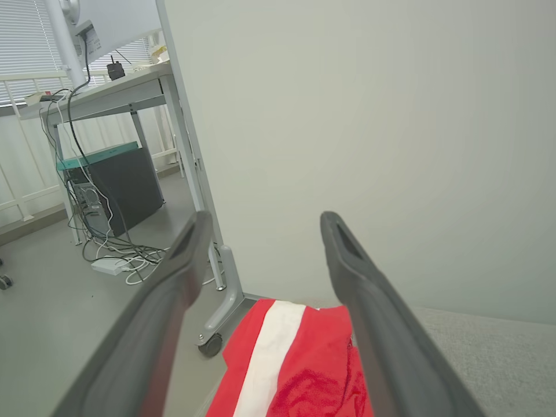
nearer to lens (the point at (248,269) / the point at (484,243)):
The point at (484,243).
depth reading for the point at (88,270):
55.0 inches.
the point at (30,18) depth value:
80.4 inches.
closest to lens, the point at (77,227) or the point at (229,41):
The point at (229,41).
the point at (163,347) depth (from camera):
2.5 inches.
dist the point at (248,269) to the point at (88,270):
40.5 inches.
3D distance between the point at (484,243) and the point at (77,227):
79.7 inches.
